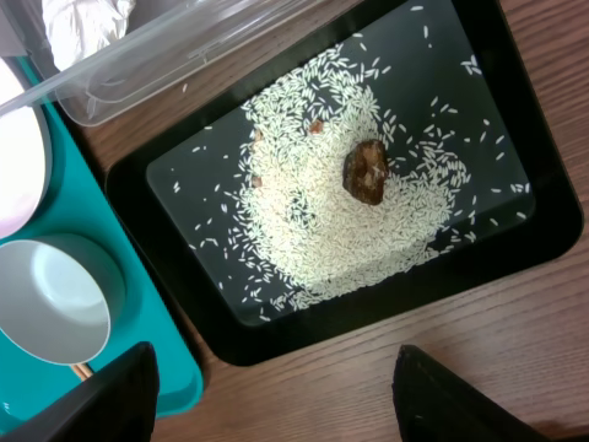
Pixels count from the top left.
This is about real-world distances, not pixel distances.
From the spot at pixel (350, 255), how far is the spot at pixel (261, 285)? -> 7.9 cm
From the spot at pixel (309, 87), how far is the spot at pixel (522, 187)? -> 15.7 cm
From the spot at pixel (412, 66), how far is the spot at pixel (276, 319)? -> 22.1 cm
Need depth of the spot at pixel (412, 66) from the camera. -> 25.6 cm
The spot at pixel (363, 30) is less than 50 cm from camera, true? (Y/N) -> Y
